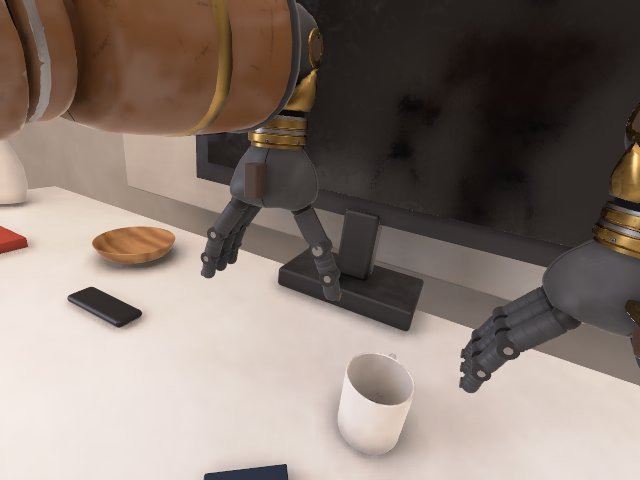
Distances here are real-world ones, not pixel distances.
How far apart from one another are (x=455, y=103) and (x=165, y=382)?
649 mm

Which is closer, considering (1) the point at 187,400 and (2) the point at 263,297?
(1) the point at 187,400

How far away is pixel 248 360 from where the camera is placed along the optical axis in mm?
521

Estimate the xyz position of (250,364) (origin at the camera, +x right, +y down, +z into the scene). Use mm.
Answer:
(-114, 205, 513)

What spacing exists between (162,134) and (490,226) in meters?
0.57

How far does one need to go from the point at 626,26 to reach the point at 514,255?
1.186ft

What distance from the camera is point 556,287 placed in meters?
0.24

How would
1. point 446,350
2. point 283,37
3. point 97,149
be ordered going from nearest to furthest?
point 283,37 → point 446,350 → point 97,149

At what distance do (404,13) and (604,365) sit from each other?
1.37 m

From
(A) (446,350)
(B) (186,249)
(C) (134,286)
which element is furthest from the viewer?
(B) (186,249)

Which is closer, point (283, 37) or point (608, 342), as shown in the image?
point (283, 37)

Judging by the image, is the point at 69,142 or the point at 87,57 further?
the point at 69,142

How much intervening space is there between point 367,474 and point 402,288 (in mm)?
402

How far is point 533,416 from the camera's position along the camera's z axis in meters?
0.49

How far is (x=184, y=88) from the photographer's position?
0.15 m

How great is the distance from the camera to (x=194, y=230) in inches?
71.97

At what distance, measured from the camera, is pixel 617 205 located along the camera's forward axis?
0.24 m

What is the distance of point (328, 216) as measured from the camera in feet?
3.36

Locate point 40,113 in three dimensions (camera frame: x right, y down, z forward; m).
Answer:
(-0.107, -0.048, 0.119)

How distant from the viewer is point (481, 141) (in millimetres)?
541

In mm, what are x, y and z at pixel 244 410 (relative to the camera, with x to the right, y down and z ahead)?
(-105, 238, 435)

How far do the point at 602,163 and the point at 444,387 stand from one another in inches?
17.02

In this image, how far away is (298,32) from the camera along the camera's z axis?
0.663 ft
